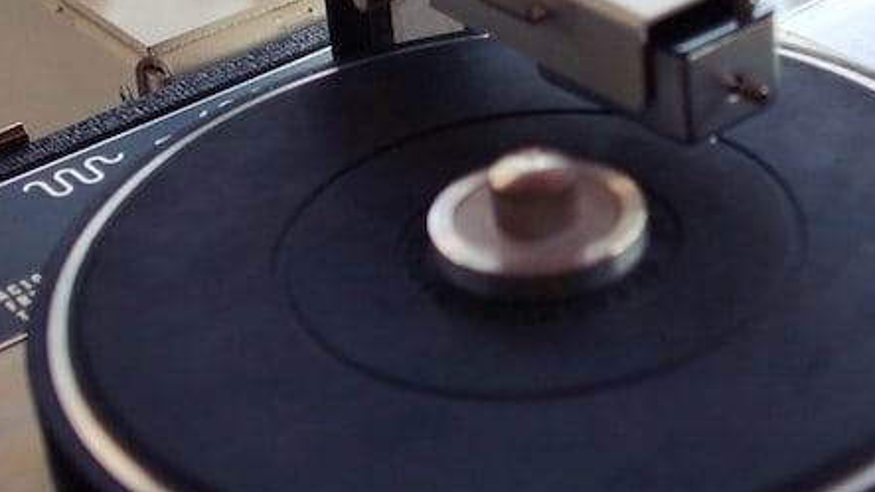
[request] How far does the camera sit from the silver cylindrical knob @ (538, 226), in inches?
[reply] It's 27.2 inches away.
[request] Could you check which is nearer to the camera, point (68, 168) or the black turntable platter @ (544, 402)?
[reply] The black turntable platter @ (544, 402) is in front.
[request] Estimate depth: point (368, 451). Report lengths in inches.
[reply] Its depth is about 25.4 inches.
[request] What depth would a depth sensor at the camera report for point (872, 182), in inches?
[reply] Roughly 28.3 inches from the viewpoint.
